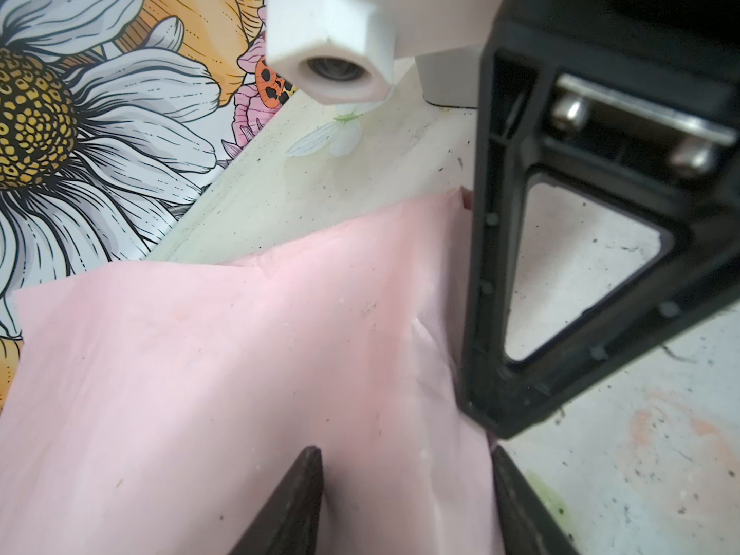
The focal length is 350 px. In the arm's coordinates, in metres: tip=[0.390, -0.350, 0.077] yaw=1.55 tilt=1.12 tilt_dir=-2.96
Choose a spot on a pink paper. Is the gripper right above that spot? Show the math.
Pink paper: pixel (188, 370)
Going straight down, the gripper lands at: (401, 471)
Error right in the picture ≈ -0.069 m
Error up in the picture ≈ 0.029 m
Picture right, in the arm's axes = (cos(yaw), sin(yaw)) = (cos(1.55), sin(1.55)) = (0.021, 1.000)
Picture up, in the arm's axes = (-sin(yaw), cos(yaw)) = (-1.000, 0.021)
Move = error right * picture right + error up * picture up = -0.069 * (0.021, 1.000) + 0.029 * (-1.000, 0.021) = (-0.030, -0.068) m
Goal = tip + move = (0.390, -0.350) + (-0.030, -0.068) = (0.360, -0.418) m
Length of the move = sqrt((-0.030)^2 + (-0.068)^2) = 0.074 m
Lined up (within 0.02 m)? 0.074 >= 0.02, so no
